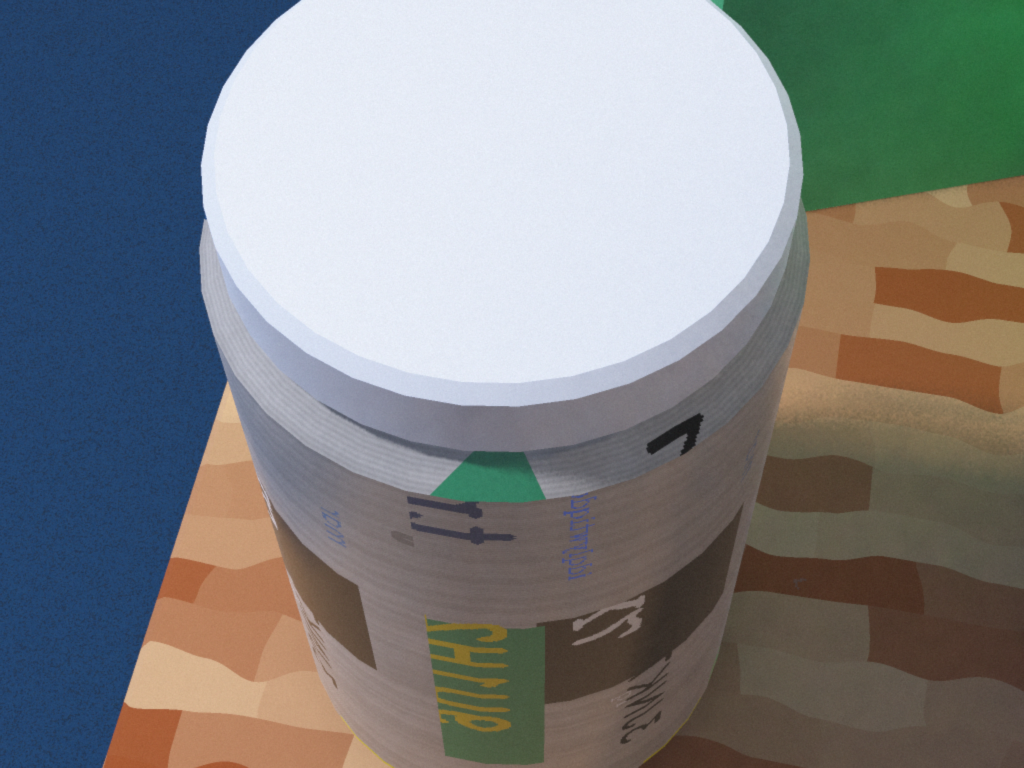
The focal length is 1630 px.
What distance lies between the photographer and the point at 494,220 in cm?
20.5

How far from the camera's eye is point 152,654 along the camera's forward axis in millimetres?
337

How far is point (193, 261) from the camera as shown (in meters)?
1.19

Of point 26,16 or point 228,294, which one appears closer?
point 228,294

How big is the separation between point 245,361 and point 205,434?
916 mm

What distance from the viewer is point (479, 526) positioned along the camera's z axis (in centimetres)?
21.2

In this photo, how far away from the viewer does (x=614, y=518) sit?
21.6cm

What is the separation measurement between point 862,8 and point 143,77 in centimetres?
102.9

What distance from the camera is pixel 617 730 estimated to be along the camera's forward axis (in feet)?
0.95

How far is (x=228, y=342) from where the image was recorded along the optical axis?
21.8 centimetres

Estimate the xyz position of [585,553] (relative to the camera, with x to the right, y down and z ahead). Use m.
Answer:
(0.010, 0.023, 0.222)

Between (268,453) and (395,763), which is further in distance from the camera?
(395,763)

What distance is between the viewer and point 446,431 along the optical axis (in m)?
0.20

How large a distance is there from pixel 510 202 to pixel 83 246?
3.429ft

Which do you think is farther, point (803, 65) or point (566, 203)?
point (803, 65)

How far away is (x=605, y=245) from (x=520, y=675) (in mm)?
84

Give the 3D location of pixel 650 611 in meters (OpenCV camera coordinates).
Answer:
(0.021, 0.035, 0.250)
